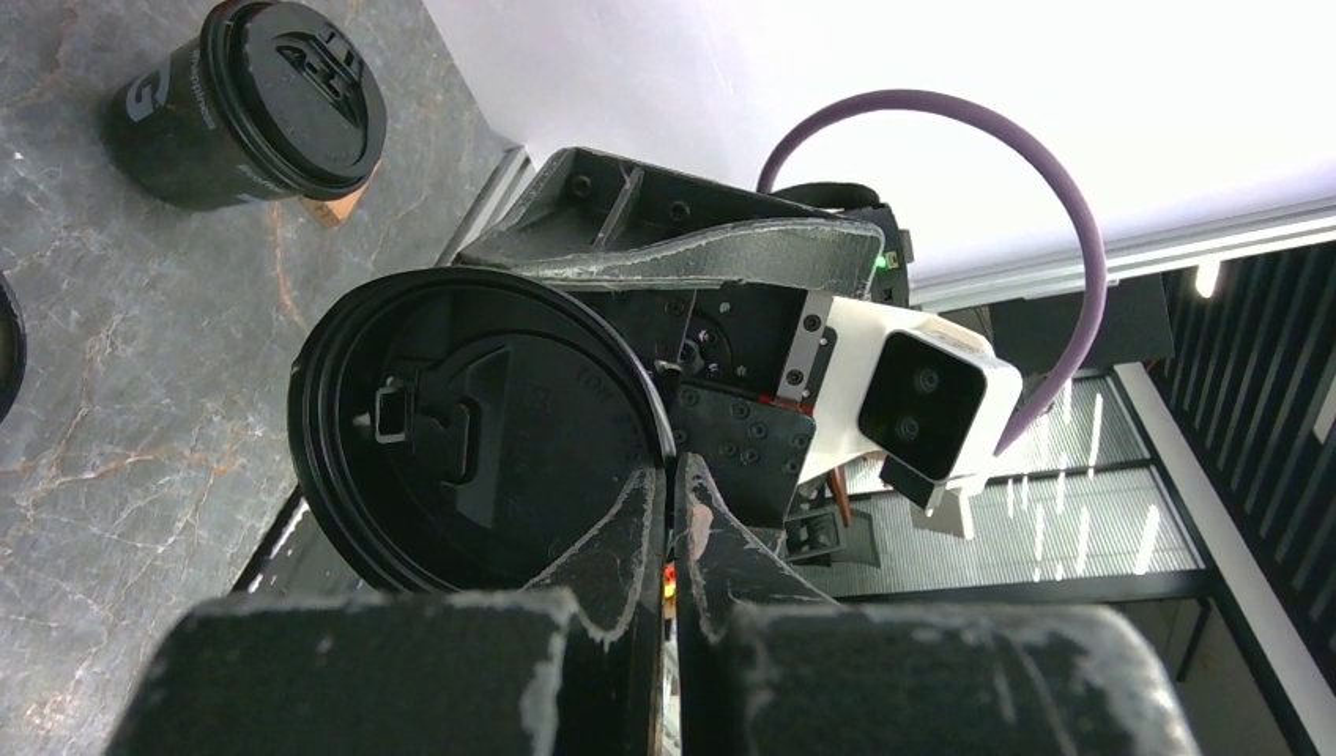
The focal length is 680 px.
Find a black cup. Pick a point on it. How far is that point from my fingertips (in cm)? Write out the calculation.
Where the fingertips would meet: at (669, 465), depth ≈ 14.9 cm
Black cup: at (248, 122), depth ≈ 28.2 cm
Ahead = object depth − fingertip depth = 28.2 − 14.9 = 13.3 cm
Right of the fingertips ≈ -17.9 cm
Down from the fingertips ≈ -12.7 cm
Straight-line distance = √(ahead² + right² + down²) = √(13.3² + (-17.9)² + (-12.7)²) = 25.7 cm
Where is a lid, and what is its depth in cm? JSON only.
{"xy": [303, 79], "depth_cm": 30.5}
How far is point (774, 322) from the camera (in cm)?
23.6
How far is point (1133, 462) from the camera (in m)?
4.120
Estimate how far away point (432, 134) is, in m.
0.573
